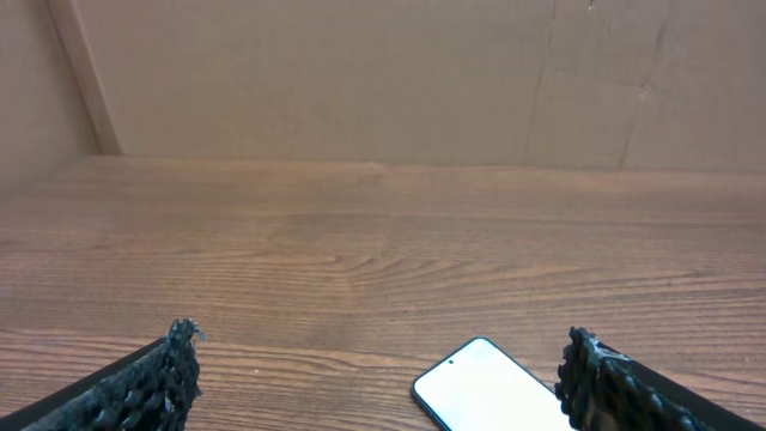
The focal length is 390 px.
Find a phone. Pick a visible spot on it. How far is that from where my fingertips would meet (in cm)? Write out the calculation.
Where the fingertips would meet: pixel (379, 354), depth ≈ 9.5 cm
Phone: pixel (476, 393), depth ≈ 26.1 cm
Forward = object depth - fingertip depth = 26.1 - 9.5 = 16.6 cm
Right of the fingertips ≈ 6.4 cm
Down from the fingertips ≈ 8.6 cm
Total distance = √(forward² + right² + down²) = √(16.6² + 6.4² + 8.6²) = 19.8 cm
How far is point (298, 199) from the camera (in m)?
0.519
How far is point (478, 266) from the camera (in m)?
0.393
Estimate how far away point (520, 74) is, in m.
0.546
